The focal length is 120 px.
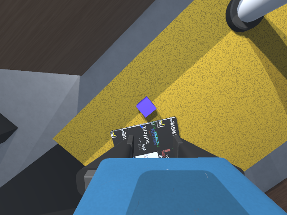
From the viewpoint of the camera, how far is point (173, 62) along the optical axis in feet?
1.122

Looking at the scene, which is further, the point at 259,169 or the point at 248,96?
the point at 259,169

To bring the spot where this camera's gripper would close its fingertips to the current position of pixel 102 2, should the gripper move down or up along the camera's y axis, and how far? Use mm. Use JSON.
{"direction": "up", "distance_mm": 491}

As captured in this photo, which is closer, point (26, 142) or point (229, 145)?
point (229, 145)

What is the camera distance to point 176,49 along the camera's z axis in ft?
1.100

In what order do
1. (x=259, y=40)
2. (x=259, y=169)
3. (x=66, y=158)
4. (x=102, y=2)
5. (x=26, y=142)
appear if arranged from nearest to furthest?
1. (x=259, y=40)
2. (x=102, y=2)
3. (x=66, y=158)
4. (x=26, y=142)
5. (x=259, y=169)

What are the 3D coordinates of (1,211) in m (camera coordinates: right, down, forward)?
(-0.468, 0.343, 0.412)

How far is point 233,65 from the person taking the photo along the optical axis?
0.349 m

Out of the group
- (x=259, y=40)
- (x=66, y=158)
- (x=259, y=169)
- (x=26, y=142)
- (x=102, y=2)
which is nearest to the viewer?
(x=259, y=40)

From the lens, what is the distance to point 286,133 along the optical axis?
39.7 cm

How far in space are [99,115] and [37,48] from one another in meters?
0.384

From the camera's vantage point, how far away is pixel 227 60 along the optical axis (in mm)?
345

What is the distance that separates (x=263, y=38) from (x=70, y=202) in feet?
3.129

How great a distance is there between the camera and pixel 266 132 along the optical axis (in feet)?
1.295

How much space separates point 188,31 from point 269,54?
0.235m

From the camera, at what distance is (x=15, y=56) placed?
43.1 cm

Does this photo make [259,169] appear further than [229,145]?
Yes

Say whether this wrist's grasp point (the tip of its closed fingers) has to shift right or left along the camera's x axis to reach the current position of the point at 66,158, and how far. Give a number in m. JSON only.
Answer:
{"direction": "left", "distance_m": 0.463}

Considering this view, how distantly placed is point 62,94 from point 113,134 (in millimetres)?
929

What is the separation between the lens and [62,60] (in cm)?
65.8

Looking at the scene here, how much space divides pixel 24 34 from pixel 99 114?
354mm

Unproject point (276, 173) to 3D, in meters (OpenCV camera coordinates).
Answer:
(1.365, 0.686, 1.285)

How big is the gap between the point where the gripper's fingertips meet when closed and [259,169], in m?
1.734

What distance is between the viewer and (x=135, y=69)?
0.343 m

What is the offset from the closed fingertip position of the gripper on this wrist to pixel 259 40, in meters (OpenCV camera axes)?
(0.303, -0.218, 0.208)

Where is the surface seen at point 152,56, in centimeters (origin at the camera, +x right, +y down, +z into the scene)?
(2.4, -13.8, 33.7)

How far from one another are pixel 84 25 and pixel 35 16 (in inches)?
8.92
